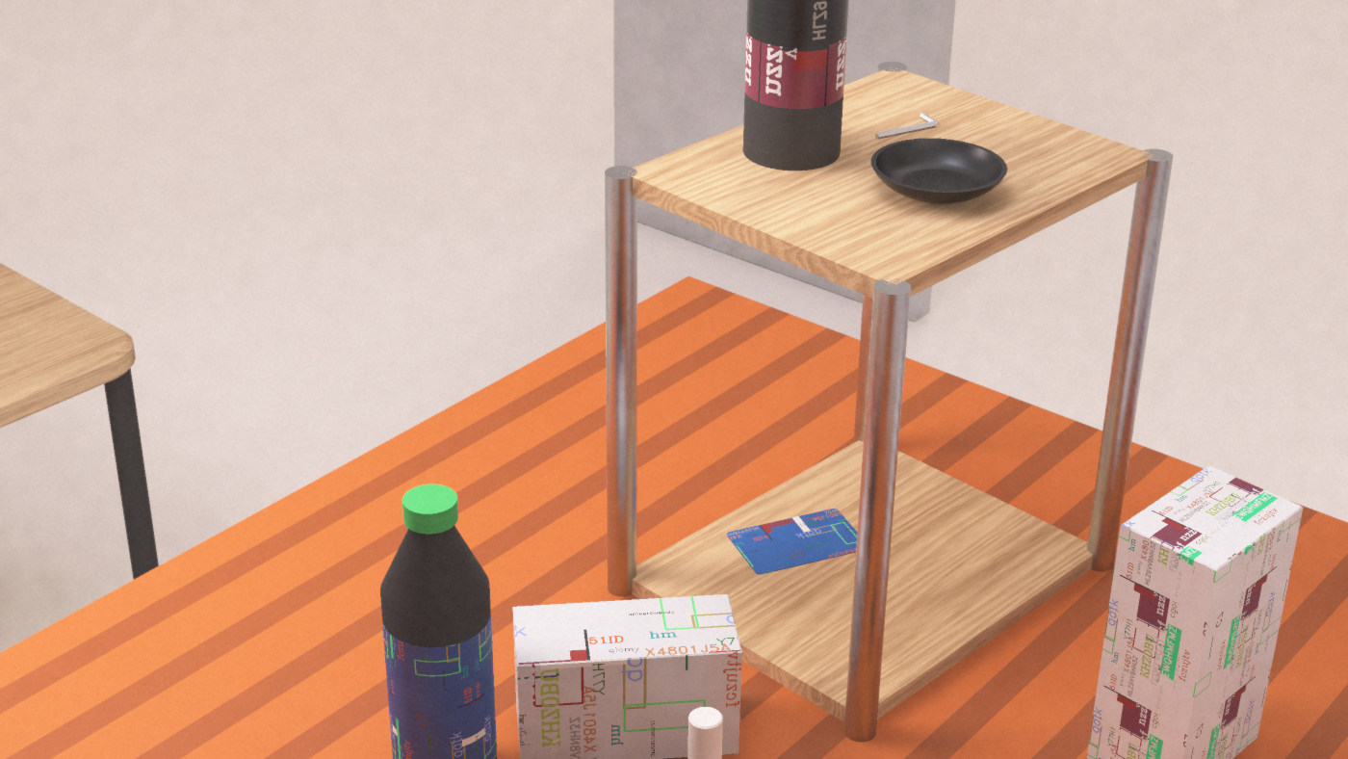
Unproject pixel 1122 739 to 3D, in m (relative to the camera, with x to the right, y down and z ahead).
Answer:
(0.264, 0.212, 1.178)

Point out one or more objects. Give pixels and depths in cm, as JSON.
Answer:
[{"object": "card", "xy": [795, 540], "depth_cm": 138.1}]

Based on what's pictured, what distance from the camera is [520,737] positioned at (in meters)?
1.179

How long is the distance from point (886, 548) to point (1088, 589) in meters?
0.266

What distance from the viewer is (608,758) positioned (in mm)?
1195

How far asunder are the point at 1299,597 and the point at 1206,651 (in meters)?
0.268

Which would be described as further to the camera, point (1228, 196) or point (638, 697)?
point (1228, 196)

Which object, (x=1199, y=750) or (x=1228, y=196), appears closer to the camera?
(x=1199, y=750)

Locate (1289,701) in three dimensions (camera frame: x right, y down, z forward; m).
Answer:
(0.387, 0.202, 1.255)

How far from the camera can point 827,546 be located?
1376 millimetres

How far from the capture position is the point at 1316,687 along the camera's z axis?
1.268 meters

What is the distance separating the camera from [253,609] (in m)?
1.327

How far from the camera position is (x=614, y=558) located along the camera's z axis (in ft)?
4.363

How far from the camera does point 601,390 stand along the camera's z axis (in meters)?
1.585

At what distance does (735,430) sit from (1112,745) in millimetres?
446

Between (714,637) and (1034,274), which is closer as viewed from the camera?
(714,637)

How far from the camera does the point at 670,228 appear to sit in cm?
329.6

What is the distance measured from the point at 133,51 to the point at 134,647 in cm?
294.7
